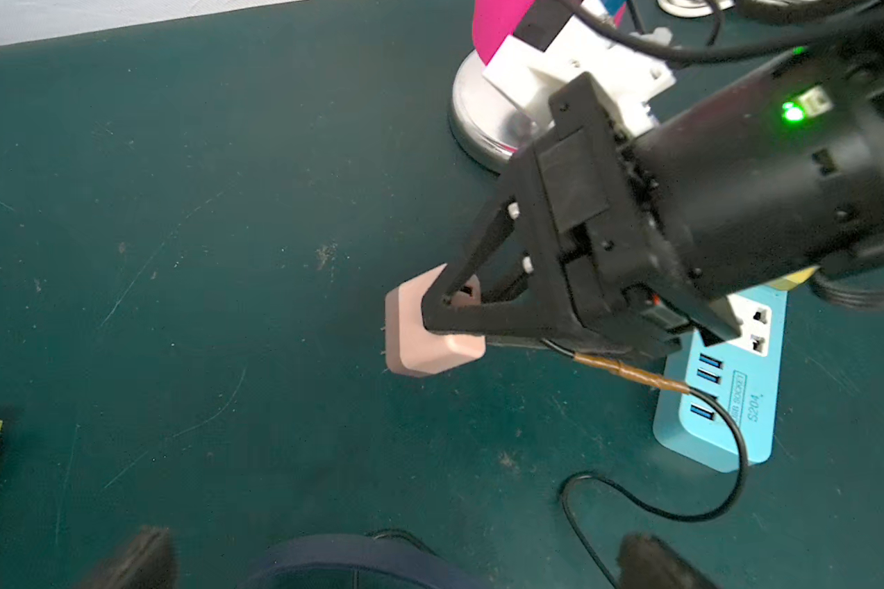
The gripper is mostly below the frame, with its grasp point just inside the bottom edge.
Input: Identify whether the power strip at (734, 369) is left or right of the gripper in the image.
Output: Hmm, right.
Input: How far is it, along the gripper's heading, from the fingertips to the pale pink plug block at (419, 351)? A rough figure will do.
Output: About 11 cm.
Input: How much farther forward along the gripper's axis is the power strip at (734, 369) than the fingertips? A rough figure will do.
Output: Roughly 16 cm ahead of the tips.
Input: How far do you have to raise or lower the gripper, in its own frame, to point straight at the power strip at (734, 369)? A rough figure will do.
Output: Shift 7 cm down.
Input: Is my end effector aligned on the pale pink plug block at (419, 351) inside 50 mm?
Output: Yes.
